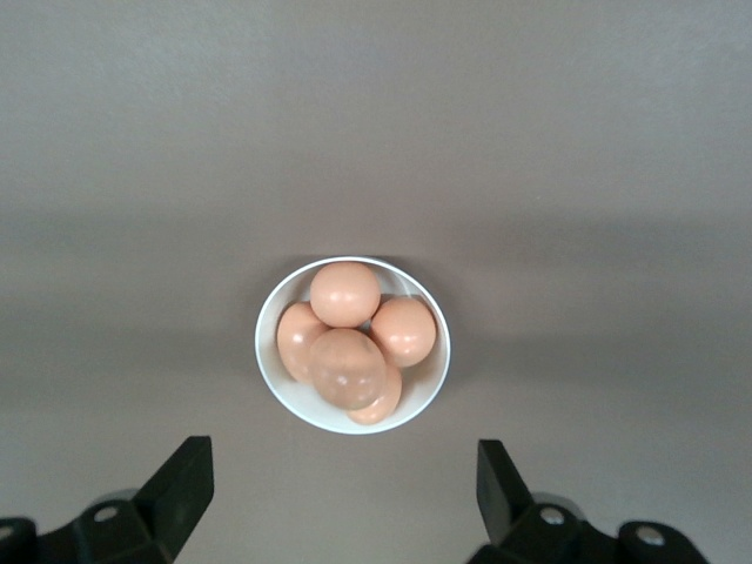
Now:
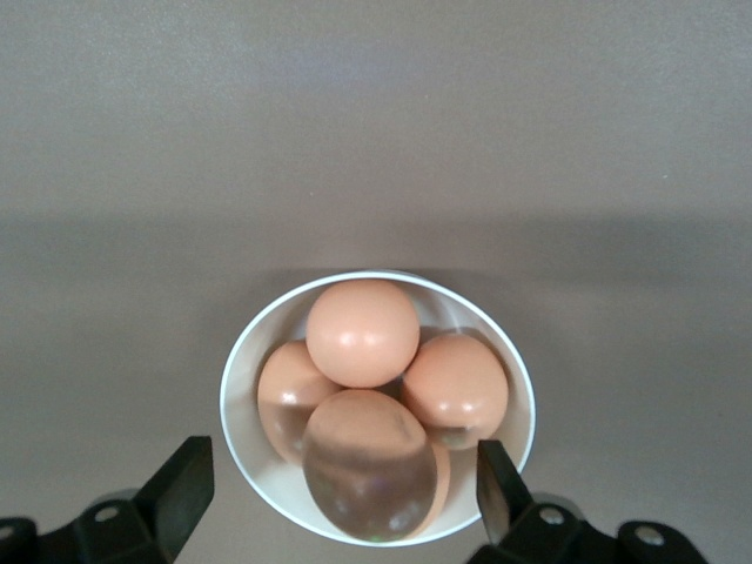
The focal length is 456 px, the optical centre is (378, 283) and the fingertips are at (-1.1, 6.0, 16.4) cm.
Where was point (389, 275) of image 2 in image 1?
[363, 259]
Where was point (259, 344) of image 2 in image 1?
[278, 303]
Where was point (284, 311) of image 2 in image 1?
[295, 282]
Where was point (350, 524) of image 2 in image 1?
[337, 402]
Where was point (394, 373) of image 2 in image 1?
[364, 318]
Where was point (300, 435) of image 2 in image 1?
[305, 361]
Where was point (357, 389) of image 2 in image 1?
[341, 328]
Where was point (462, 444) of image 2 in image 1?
[406, 363]
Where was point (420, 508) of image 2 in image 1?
[377, 393]
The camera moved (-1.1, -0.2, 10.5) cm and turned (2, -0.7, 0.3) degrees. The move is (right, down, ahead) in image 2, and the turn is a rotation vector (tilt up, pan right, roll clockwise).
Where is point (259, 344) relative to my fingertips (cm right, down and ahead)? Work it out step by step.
Same point in image 1: (278, 303)
Lens distortion: small
Corrected for the turn = (278, 303) rotated by (-2, 0.7, -0.3) degrees = (284, 319)
Parallax in x = 284 - 259 = 25 px
Pixels from centre = 284 - 378 = -94 px
Depth = (focal length · move right - pixels from centre · move ahead) / parallax = (456 · (-1.1) - (-94) · 10.5) / 25 = (-501.6 - (-987)) / 25 = 485.4 / 25 = 19.4 cm
Right of the camera = (x - centre x) · depth / focal length = (259 - 378) · 19.4 / 456 = -5.1 cm
Down from the camera = (y - centre y) · depth / focal length = (344 - 283) · 19.4 / 456 = 2.6 cm
Offset = (right, down, depth) - fingertips = (-5.1, 2.6, 19.4) - (-1.1, 6.0, 16.4) = (-4.0, -3.4, 3.0) cm
Between the fingers? no
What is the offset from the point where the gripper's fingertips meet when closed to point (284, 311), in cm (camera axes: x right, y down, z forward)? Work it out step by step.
Same point in image 1: (295, 282)
Lens distortion: small, but the point shifts too little to triangulate reliably
Depth by eye ≈ 18.2 cm
Right of the camera = (x - centre x) · depth / focal length = (284 - 378) · 18.2 / 456 = -3.8 cm
Down from the camera = (y - centre y) · depth / focal length = (311 - 283) · 18.2 / 456 = 1.1 cm
Offset = (right, down, depth) - fingertips = (-3.8, 1.1, 18.2) - (-1.1, 6.0, 16.4) = (-2.7, -4.9, 1.8) cm
Between the fingers? no
